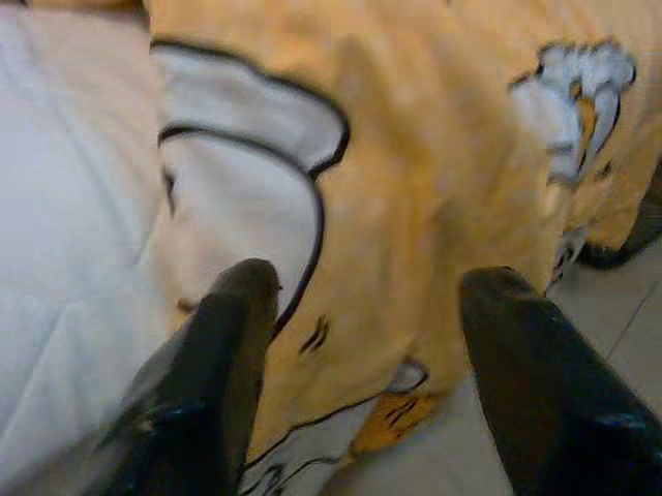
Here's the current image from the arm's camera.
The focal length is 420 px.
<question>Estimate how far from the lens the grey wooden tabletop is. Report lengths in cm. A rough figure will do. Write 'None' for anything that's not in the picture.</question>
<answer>None</answer>
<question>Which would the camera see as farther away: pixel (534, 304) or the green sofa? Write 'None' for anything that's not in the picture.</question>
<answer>None</answer>
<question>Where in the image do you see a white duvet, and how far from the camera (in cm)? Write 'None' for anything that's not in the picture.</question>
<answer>(72, 206), 21cm</answer>
